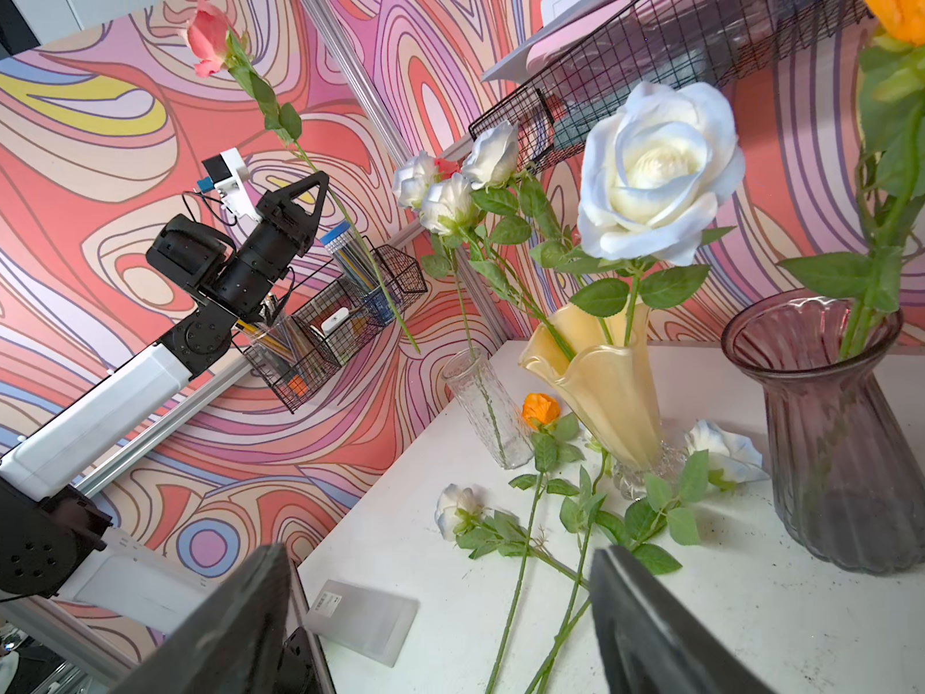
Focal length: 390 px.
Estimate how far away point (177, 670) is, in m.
0.063
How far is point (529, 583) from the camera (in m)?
0.491
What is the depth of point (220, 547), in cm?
77.3
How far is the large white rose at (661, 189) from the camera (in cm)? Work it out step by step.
True size ≈ 8.1 cm
Edges: (656, 256), (669, 86)
Apparent size = √((669 - 656)² + (256 - 86)²) = 170 px
Depth = focal length × true size / apparent size = 390 × 8.1 / 170 = 18.6 cm
